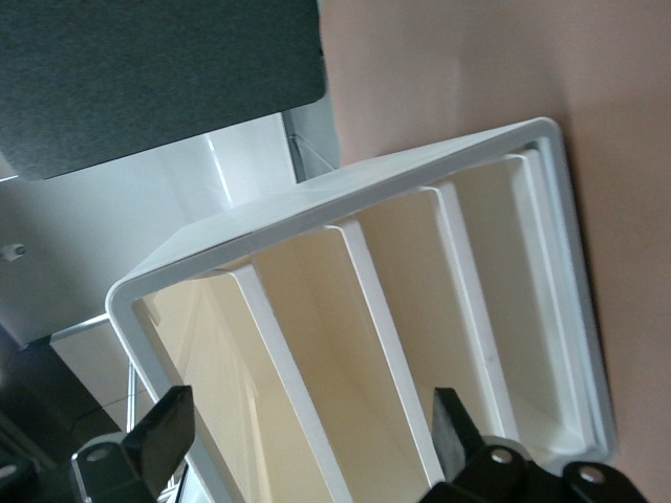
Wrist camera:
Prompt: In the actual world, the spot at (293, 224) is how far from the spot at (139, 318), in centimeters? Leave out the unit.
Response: 9.4

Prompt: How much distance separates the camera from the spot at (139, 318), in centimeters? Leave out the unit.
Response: 21.1

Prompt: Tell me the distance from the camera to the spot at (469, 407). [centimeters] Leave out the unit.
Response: 34.3

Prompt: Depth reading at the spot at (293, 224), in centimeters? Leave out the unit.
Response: 22.6

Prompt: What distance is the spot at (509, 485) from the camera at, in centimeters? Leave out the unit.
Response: 9.3

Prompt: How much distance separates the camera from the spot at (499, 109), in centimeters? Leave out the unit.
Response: 32.0

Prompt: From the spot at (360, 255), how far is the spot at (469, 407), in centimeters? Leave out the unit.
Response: 18.8

